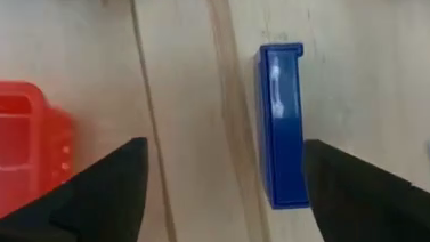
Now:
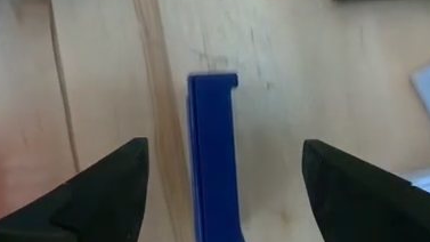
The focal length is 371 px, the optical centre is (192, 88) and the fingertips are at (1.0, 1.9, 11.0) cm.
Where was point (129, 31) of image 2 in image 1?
[199, 12]
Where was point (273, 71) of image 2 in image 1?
[328, 46]
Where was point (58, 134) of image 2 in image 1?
[137, 101]
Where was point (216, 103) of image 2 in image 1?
[285, 70]
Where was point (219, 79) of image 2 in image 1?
[287, 48]
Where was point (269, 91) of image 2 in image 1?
[325, 64]
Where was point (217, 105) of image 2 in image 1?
[286, 72]
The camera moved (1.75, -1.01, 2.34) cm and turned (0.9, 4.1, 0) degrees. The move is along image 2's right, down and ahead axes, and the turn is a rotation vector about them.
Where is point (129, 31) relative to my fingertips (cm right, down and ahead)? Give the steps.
Same point in image 1: (199, 12)
Lens distortion: small
With the camera's turn undone = (199, 12) rotated by (-0.9, -4.1, 0) degrees = (172, 18)
Disparity in x = 172 - 129 = 43 px
Pixels from centre = 172 - 192 = -20 px
Depth = (focal length * move right - pixels from centre * move ahead) / disparity = (371 * 1.75 - (-20) * 2.34) / 43 = (649.25 - (-46.8)) / 43 = 696.05 / 43 = 16.2 cm
Right of the camera = (x - centre x) * depth / focal length = (129 - 192) * 16.2 / 371 = -2.8 cm
Down from the camera = (y - centre y) * depth / focal length = (31 - 88) * 16.2 / 371 = -2.5 cm
Offset = (right, down, depth) - fingertips = (-2.8, -2.5, 16.2) - (1.0, 1.9, 11.0) = (-3.8, -4.4, 5.2) cm
Would closing now pinch that exact spot? no
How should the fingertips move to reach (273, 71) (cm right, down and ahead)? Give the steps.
Same point in image 1: (328, 46)
Lens distortion: small, but the parallax is too slight for a reliable depth
Depth: about 15.5 cm
Right of the camera = (x - centre x) * depth / focal length = (273 - 192) * 15.5 / 371 = 3.4 cm
Down from the camera = (y - centre y) * depth / focal length = (71 - 88) * 15.5 / 371 = -0.7 cm
Offset = (right, down, depth) - fingertips = (3.4, -0.7, 15.5) - (1.0, 1.9, 11.0) = (2.4, -2.6, 4.5) cm
Would closing now pinch that exact spot? no
